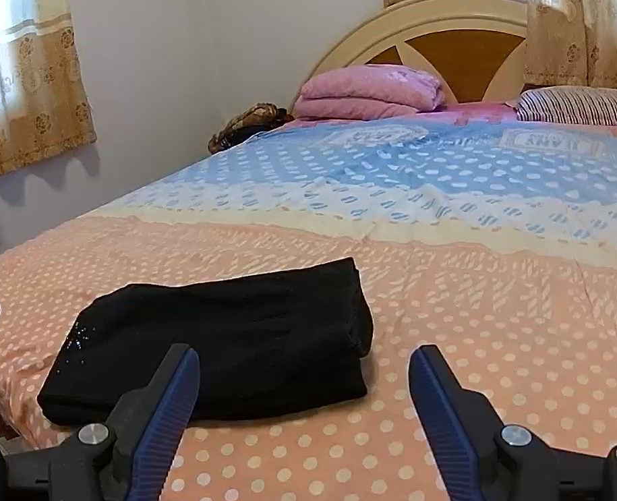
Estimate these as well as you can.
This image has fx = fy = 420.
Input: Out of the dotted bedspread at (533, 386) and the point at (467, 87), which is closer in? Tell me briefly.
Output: The dotted bedspread at (533, 386) is closer.
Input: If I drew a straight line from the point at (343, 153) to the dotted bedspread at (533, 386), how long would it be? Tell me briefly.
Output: Roughly 33.8 inches in a straight line.
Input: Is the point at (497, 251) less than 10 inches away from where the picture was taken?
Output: Nope
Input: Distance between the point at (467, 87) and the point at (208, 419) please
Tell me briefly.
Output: Estimated: 71.8 inches.
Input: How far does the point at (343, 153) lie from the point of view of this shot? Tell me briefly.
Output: It's roughly 40.8 inches from the lens.
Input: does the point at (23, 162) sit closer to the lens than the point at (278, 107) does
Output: Yep
